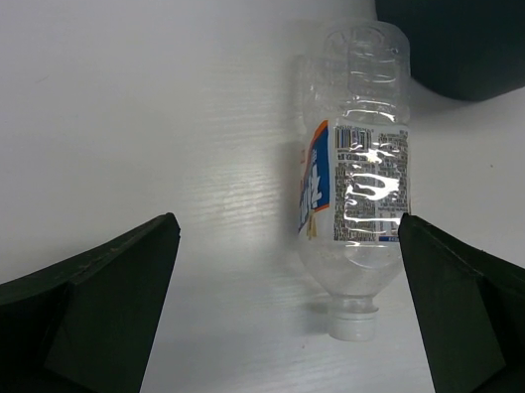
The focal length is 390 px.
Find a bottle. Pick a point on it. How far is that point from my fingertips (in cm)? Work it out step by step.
Where the fingertips would meet: at (286, 224), depth ~ 14.9 cm
Bottle: at (354, 78), depth ~ 23.5 cm
Forward = object depth - fingertip depth = 23.5 - 14.9 = 8.6 cm
Right of the fingertips ~ 3.7 cm
Down from the fingertips ~ -7.7 cm
Distance = sqrt(forward**2 + right**2 + down**2) = sqrt(8.6**2 + 3.7**2 + (-7.7)**2) = 12.1 cm
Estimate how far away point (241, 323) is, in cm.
25.1
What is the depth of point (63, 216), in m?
0.233
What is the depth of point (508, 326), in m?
0.072
